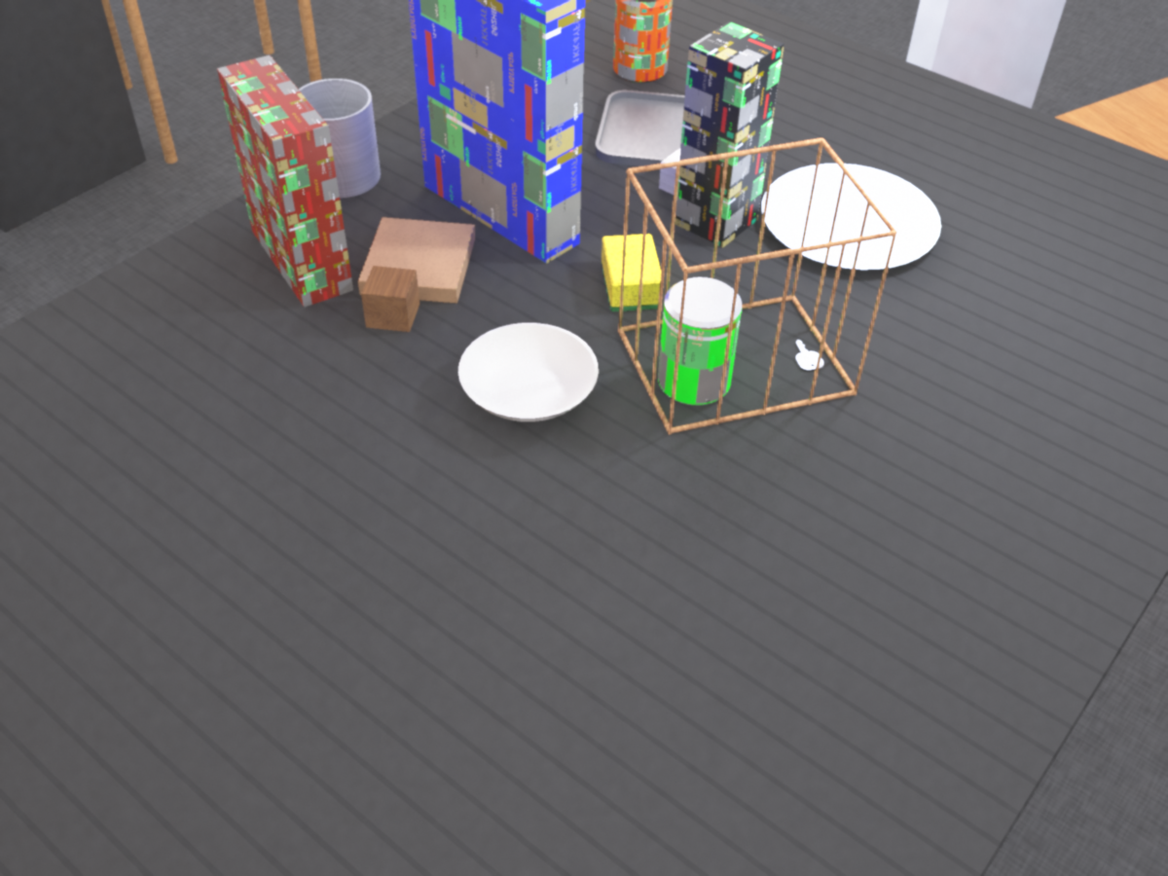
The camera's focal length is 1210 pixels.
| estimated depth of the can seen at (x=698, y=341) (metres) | 1.15 |
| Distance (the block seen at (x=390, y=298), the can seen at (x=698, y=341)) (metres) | 0.33 |
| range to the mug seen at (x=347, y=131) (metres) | 1.39 |
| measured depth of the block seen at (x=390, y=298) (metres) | 1.25 |
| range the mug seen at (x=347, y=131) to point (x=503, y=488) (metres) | 0.51 |
